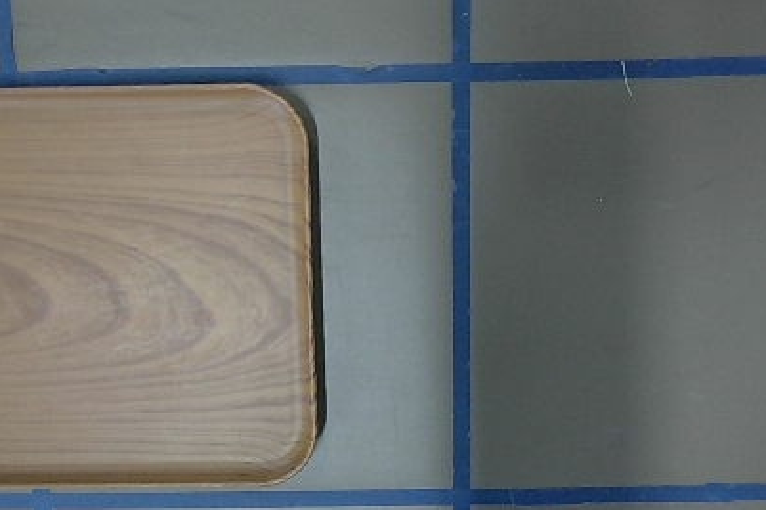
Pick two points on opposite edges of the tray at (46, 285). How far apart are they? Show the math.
True size ≈ 22.5 cm
Edges: (45, 88), (50, 481)
Size in the image = √((50 - 45)² + (481 - 88)²) = 393 px
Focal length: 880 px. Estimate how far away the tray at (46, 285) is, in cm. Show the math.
Distance = focal length × true size / size in the image = 880 × 22.5 / 393 = 50.4 cm
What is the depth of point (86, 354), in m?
0.50
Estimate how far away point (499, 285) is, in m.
0.49
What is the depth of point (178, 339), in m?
0.50
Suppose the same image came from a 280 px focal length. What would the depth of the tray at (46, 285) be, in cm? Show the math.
Distance = focal length × true size / size in the image = 280 × 22.5 / 393 = 16.0 cm
